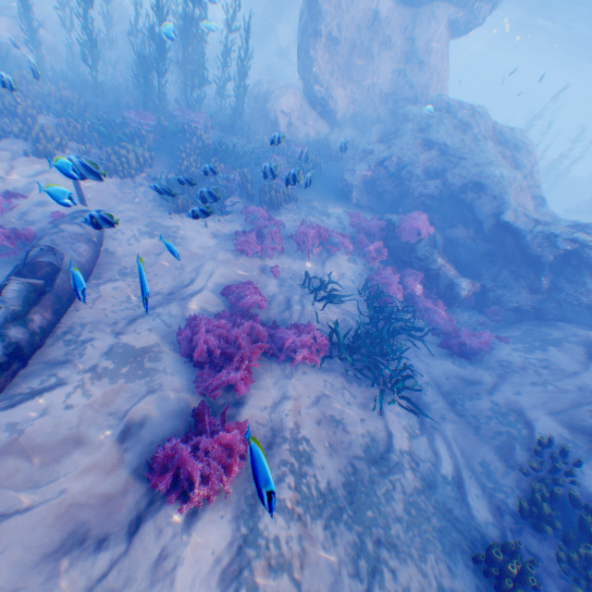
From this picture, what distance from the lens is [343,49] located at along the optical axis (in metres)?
15.1

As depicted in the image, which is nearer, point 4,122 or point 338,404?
point 338,404

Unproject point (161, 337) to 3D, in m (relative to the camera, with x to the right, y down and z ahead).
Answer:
(-2.95, 0.90, 6.50)

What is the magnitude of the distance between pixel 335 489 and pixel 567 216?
29223mm

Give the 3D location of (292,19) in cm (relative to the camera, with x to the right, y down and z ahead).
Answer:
(-30, -2552, 2736)

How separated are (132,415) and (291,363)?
11.0 ft

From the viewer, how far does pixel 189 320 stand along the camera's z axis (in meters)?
6.41

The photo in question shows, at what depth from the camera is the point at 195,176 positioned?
11812 millimetres

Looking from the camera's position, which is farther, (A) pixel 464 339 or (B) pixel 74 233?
(A) pixel 464 339

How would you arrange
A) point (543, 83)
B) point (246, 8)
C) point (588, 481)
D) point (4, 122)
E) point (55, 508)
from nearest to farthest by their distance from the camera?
point (55, 508) → point (588, 481) → point (4, 122) → point (246, 8) → point (543, 83)

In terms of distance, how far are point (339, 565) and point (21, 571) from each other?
3716 mm

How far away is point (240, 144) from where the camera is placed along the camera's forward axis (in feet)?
48.5

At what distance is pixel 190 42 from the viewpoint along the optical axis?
12.5 m

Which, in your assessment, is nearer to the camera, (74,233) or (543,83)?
(74,233)

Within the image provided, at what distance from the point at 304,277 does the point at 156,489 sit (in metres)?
6.60

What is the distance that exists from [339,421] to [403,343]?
3499mm

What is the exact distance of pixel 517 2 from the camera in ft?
85.0

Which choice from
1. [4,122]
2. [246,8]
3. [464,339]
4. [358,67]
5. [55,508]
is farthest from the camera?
[246,8]

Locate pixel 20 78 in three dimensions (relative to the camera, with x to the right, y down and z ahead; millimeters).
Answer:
(-11440, -9055, 12305)

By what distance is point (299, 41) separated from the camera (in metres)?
15.4

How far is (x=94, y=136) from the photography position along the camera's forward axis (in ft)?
35.4

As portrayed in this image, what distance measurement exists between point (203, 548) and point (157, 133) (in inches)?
555

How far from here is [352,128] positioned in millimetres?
16797
